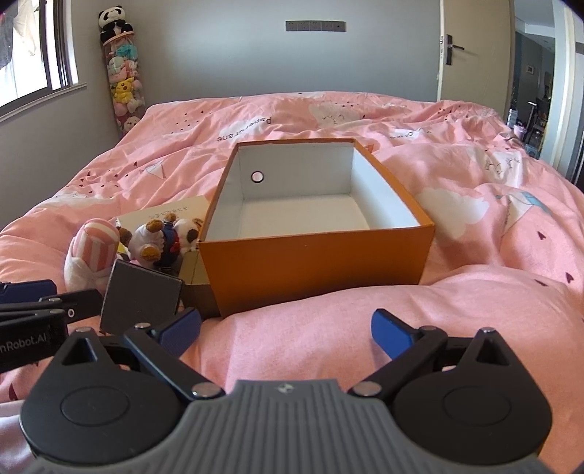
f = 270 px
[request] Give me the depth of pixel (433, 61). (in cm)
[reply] 178.7 centimetres
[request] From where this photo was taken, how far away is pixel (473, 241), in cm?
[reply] 26.7 centimetres
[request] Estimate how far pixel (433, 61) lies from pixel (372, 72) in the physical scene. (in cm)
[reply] 68.3 centimetres
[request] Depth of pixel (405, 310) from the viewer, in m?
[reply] 0.174 metres
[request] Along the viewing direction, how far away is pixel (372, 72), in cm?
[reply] 191.3 centimetres
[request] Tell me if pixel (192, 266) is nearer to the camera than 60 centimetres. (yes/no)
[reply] yes
